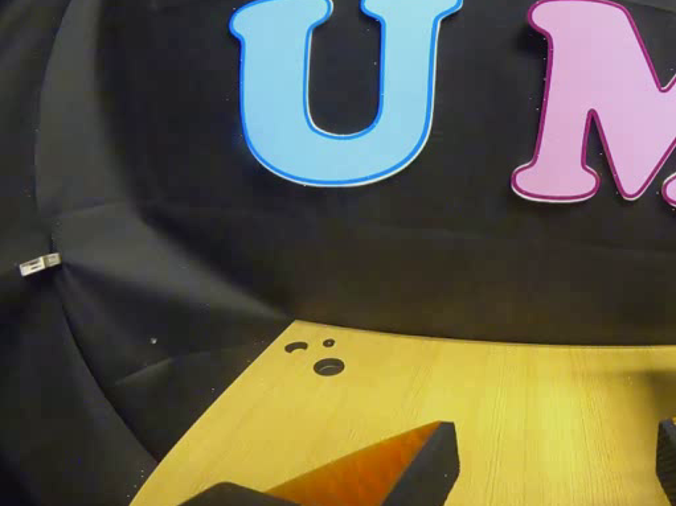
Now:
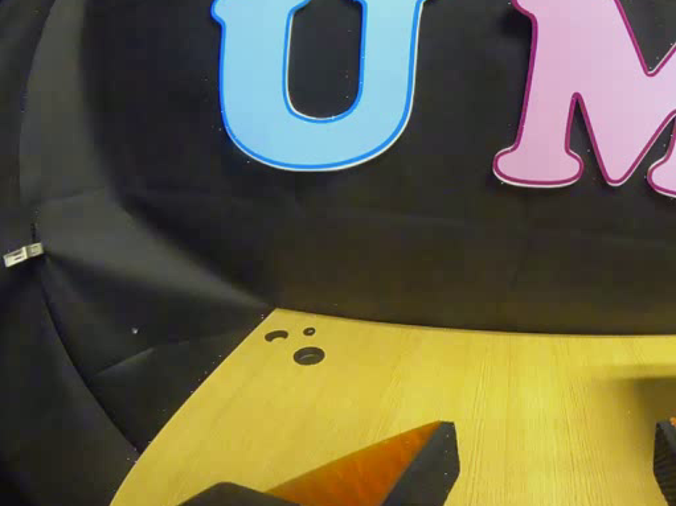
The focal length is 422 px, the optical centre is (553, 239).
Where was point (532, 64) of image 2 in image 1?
[548, 81]
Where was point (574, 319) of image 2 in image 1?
[591, 330]
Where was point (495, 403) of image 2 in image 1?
[513, 414]
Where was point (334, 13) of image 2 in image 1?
[352, 31]
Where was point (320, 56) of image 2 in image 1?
[340, 73]
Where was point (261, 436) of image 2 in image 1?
[281, 445]
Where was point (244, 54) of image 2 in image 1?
[263, 71]
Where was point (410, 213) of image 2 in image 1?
[430, 227]
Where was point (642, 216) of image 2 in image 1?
[657, 229]
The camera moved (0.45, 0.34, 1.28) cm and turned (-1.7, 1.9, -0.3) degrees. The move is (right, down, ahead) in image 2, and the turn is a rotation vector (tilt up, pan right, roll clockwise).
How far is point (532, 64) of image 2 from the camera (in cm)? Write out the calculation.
In image 1: (548, 81)
Lens distortion: too large to triangulate
Estimated depth ~ 46.2 cm
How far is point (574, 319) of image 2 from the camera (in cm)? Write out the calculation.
In image 1: (591, 330)
Lens distortion: too large to triangulate
Estimated depth ~ 66.6 cm
